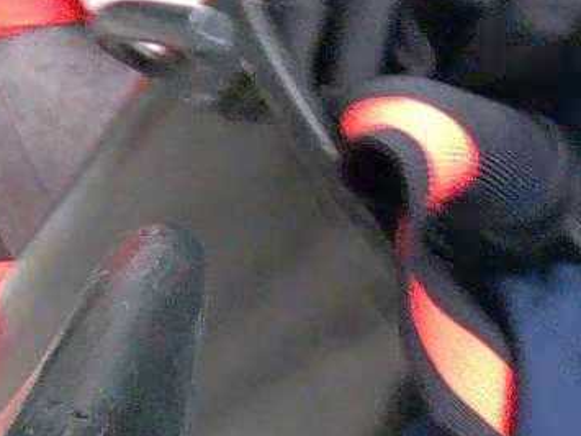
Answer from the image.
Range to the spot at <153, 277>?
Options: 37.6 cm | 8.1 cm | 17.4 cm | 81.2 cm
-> 8.1 cm
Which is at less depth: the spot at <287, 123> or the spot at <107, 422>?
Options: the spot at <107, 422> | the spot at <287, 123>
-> the spot at <107, 422>
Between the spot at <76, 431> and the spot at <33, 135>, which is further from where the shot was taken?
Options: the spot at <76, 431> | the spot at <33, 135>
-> the spot at <33, 135>
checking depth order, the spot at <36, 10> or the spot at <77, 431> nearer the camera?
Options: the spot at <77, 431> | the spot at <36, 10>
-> the spot at <77, 431>
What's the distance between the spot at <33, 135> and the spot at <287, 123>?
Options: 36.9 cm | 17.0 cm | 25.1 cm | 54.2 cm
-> 54.2 cm
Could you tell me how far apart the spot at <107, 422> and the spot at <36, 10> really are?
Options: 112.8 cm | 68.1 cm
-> 68.1 cm
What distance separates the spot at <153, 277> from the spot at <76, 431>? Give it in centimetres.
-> 2.4 cm
